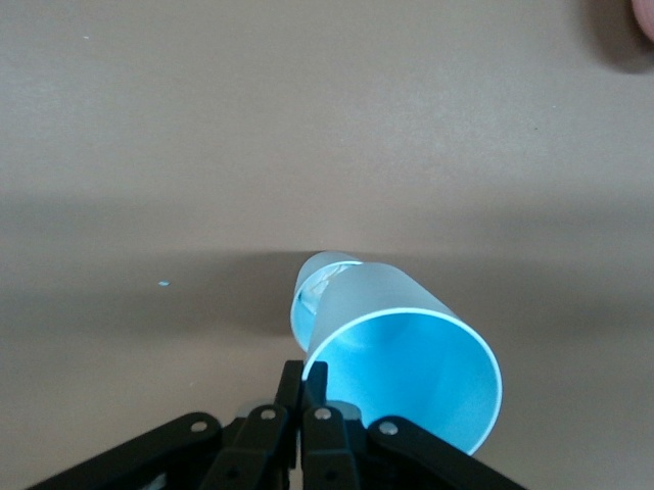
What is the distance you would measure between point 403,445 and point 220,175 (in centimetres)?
26.9

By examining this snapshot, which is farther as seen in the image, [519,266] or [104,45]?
[519,266]

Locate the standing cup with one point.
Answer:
(319, 282)

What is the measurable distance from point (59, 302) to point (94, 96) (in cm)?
16.8

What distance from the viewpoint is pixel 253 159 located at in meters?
0.323

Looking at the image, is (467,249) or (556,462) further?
(556,462)

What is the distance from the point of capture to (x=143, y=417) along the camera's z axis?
13.99 inches

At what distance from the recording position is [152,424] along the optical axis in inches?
14.10

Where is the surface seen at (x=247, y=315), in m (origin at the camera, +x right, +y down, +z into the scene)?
(-0.073, 0.059, 0.350)

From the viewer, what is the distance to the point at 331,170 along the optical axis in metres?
0.334

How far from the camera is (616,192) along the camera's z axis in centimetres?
37.7

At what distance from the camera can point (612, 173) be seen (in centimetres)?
37.2

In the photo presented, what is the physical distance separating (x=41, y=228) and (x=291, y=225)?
0.198 meters

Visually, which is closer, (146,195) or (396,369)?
(396,369)

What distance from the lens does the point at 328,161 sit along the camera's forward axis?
1.090ft

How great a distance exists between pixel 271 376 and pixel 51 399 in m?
0.189

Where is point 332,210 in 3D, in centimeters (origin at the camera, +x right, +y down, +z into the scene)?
(0.2, -3.3, 34.1)

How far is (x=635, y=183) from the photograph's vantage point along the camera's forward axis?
1.238 ft
